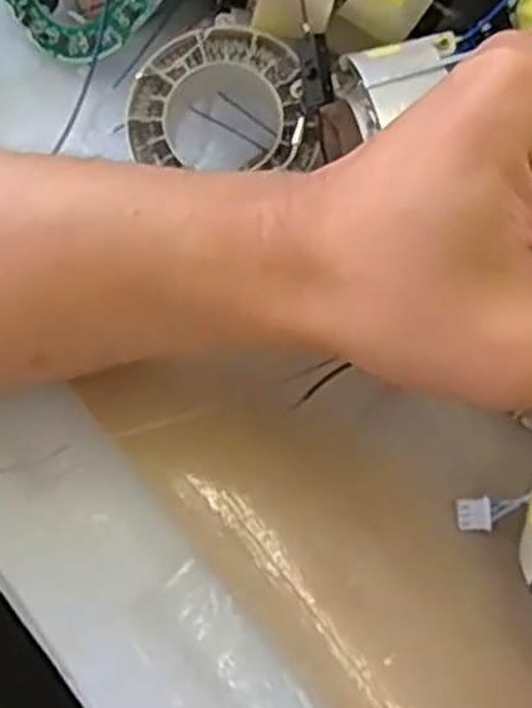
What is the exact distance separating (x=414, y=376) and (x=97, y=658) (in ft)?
0.440

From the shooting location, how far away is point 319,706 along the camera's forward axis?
279 millimetres

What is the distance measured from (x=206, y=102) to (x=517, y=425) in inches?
6.47

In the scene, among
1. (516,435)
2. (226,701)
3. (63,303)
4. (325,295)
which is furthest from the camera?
(516,435)

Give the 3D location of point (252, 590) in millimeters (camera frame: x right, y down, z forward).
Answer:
(-4, 69, 291)

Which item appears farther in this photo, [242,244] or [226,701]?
[226,701]

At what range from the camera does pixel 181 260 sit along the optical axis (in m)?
0.238

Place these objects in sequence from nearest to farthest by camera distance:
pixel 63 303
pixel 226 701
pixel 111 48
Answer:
pixel 63 303
pixel 226 701
pixel 111 48

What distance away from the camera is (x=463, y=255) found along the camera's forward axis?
0.653ft

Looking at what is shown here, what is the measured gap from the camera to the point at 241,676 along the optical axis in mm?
283

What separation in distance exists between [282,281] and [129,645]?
0.124 meters

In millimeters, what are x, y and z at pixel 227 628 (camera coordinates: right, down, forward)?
(-11, 79, 287)

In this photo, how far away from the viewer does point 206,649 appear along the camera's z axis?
0.936 ft

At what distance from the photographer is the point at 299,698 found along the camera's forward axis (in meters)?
0.280

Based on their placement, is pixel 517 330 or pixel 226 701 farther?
pixel 226 701

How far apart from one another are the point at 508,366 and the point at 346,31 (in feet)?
0.599

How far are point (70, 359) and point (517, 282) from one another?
0.411 feet

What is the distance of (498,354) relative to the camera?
0.198 m

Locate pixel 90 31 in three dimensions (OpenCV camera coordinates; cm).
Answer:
(-7.0, -12.8, 35.6)

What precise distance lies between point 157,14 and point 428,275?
202 millimetres

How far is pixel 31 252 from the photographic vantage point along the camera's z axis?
0.244m

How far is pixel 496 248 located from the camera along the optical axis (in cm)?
19.8
